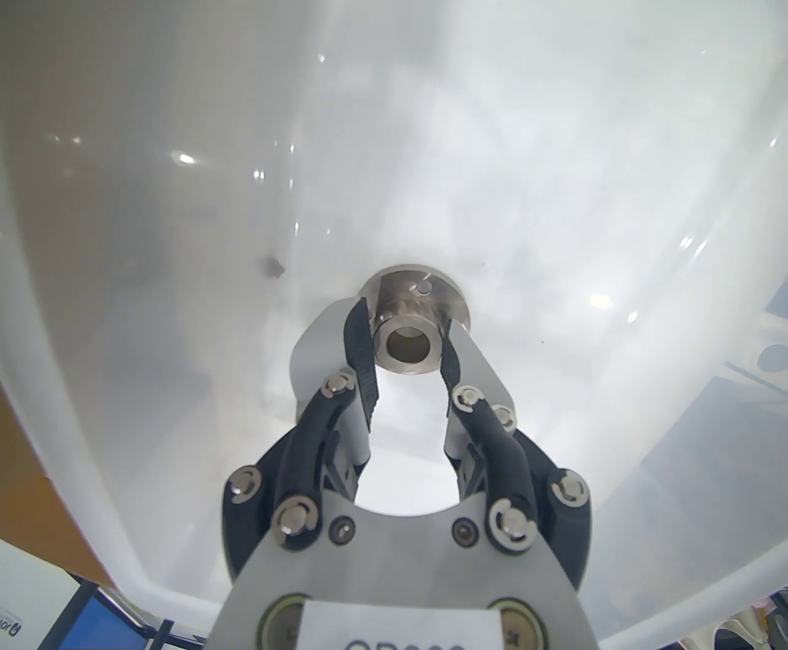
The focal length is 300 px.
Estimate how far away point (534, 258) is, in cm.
12.9
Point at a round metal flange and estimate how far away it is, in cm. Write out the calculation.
Pixel: (411, 303)
Edge pixels: (404, 265), (431, 371)
Size in the image = sqrt((431 - 404)**2 + (371 - 265)**2) = 109 px
True size ~ 5.1 cm
Depth = focal length * true size / size in the image = 300 * 5.1 / 109 = 14.0 cm
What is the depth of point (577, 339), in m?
0.147
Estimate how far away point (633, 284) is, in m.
0.131
